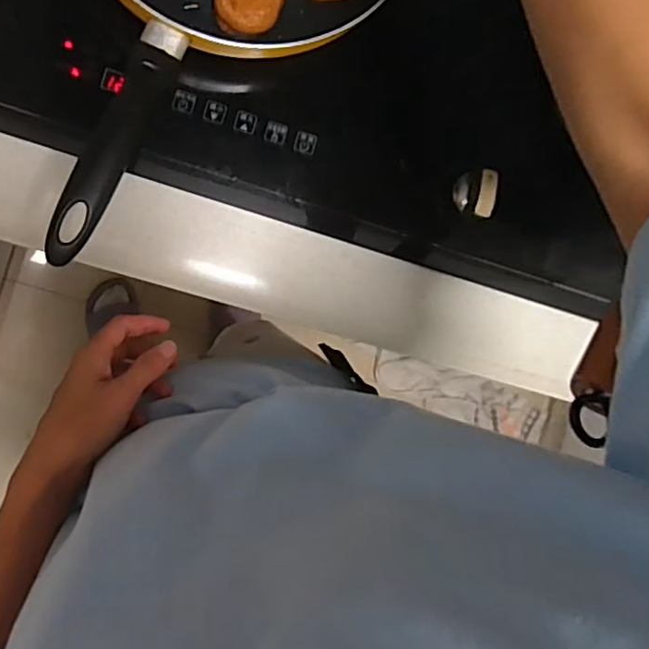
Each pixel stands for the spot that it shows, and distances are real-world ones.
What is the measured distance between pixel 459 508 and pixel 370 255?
0.915 ft

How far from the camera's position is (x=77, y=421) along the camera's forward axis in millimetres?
373

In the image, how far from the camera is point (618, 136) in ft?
0.933

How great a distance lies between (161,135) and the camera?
44.5cm

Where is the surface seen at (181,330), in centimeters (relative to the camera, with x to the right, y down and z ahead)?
(-33.3, 1.0, 132.2)

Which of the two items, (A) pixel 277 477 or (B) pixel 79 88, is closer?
(A) pixel 277 477

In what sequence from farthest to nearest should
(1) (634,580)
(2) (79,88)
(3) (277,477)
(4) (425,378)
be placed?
(4) (425,378), (2) (79,88), (3) (277,477), (1) (634,580)

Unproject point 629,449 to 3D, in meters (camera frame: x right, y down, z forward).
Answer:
(0.114, 0.045, 0.270)

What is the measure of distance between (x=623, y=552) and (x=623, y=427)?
0.217 feet

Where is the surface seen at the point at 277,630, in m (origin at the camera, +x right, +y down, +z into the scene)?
(-0.020, 0.103, 0.224)

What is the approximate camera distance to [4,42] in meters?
0.400

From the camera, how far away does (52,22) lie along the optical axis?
1.348 feet

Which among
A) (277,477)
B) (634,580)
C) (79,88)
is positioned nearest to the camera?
(634,580)

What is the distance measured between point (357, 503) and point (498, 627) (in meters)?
0.104

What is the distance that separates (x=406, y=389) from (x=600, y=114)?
1131 mm

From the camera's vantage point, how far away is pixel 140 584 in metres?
0.257

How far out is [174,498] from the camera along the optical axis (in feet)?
1.015

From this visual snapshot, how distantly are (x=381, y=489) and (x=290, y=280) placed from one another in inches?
9.41

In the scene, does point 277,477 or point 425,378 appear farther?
point 425,378

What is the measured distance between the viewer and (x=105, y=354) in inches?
16.29

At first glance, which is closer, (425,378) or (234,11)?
(234,11)

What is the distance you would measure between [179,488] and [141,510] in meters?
0.026

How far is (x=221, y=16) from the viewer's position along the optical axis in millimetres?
433
